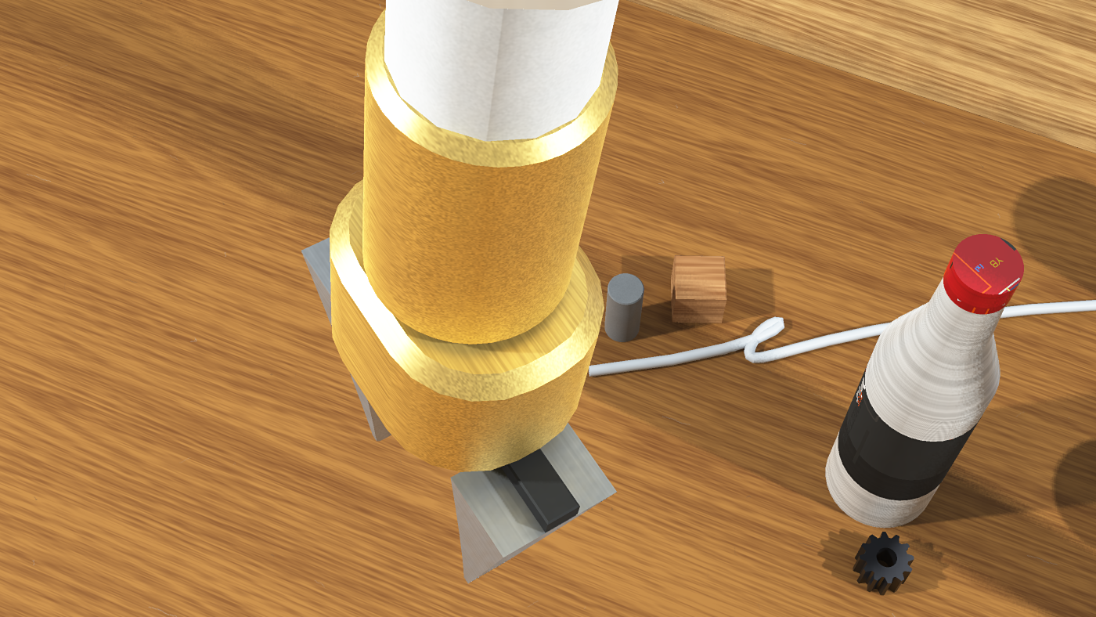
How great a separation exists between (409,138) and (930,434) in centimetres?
49.7

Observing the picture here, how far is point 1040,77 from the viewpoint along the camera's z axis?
70.06 inches

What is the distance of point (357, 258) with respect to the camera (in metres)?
0.333

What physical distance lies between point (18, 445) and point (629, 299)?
354mm

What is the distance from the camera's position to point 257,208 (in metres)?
0.916

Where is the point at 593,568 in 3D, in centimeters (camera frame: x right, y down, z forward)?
(2.4, 14.1, 80.4)

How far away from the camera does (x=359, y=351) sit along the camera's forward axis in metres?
0.347

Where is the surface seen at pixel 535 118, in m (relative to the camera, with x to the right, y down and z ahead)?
(-0.002, -0.033, 0.261)

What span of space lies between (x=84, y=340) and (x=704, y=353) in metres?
0.362

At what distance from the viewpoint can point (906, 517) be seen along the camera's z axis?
0.807 m

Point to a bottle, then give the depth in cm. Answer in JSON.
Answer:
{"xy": [924, 389], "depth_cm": 68.6}

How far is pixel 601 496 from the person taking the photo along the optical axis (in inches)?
14.44

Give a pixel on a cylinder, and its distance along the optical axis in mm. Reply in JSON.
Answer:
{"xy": [624, 307], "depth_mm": 835}

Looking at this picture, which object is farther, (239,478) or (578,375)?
(239,478)

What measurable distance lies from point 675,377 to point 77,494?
1.122 ft

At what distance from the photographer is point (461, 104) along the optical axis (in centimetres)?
25.8

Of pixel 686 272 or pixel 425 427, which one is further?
pixel 686 272

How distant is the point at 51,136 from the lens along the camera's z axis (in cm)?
94.2

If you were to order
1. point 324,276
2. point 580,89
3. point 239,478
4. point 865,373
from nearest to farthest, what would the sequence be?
point 580,89, point 324,276, point 865,373, point 239,478
